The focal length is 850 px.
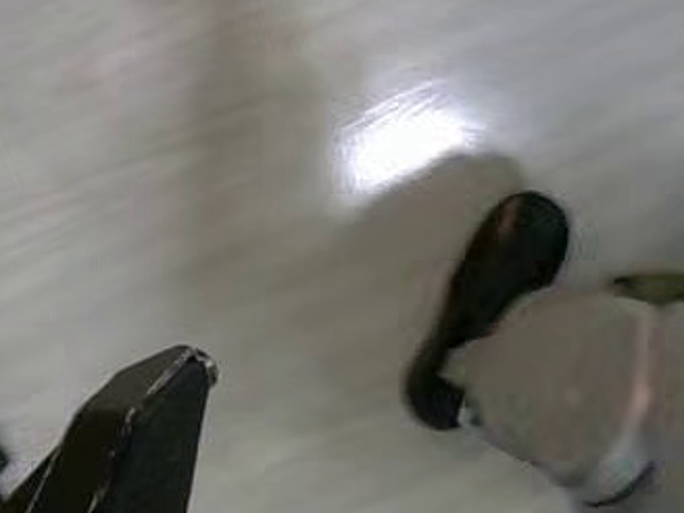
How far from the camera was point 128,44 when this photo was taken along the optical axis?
0.616 metres

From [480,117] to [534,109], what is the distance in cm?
4.0

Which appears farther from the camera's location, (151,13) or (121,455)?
(151,13)

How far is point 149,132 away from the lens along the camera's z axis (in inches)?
24.69

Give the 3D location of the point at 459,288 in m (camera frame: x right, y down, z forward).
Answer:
(0.087, 0.023, 0.617)

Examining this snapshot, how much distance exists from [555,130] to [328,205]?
0.177m

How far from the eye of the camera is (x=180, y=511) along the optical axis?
98 millimetres

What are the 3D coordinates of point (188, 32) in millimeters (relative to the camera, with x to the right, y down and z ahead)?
(-107, -158, 613)

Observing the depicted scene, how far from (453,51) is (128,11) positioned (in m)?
0.230

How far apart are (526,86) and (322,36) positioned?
0.151 m

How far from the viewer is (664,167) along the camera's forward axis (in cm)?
62.4

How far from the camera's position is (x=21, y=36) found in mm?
617

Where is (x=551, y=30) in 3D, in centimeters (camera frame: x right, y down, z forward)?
(15.1, -16.3, 60.7)

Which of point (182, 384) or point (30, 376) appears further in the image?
point (30, 376)

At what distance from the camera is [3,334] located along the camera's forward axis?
25.95 inches

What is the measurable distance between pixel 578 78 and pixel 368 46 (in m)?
0.155

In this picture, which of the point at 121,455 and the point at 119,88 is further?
the point at 119,88

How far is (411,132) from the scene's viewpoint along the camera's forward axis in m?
0.623

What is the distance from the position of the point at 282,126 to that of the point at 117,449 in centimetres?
55.6

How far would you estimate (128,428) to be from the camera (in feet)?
0.269

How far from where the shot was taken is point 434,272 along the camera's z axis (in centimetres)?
64.1
